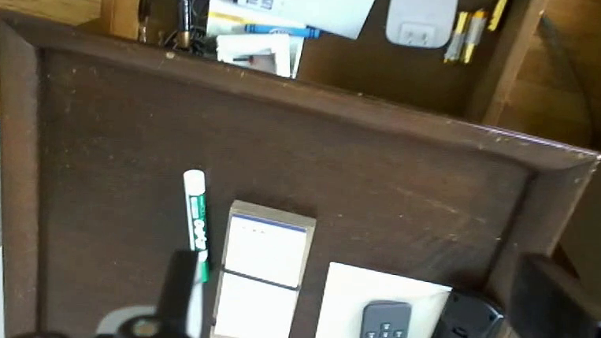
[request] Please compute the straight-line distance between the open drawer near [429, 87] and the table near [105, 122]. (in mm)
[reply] 316mm
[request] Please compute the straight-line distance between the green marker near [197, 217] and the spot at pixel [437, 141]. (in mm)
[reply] 228mm
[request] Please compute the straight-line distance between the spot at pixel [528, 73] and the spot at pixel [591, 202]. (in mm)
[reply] 261mm
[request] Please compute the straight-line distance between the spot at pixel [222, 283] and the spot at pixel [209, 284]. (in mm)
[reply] 21mm
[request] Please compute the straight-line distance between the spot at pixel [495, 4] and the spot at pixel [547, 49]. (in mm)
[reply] 625mm
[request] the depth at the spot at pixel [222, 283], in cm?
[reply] 56.2cm
